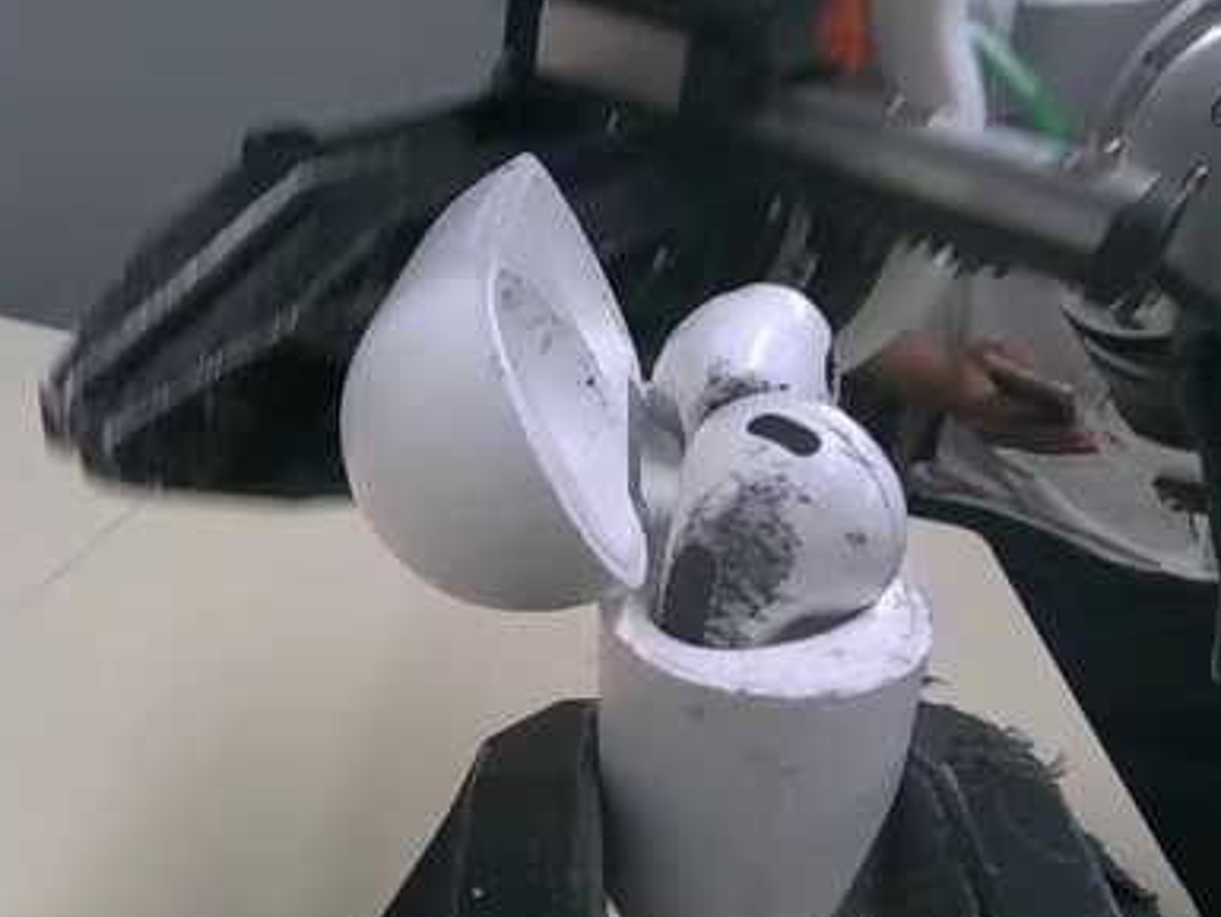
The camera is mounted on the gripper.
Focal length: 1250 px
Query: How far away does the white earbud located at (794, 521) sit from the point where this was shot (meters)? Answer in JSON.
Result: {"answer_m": 0.070}
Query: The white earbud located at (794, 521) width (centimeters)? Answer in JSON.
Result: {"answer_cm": 1.4}
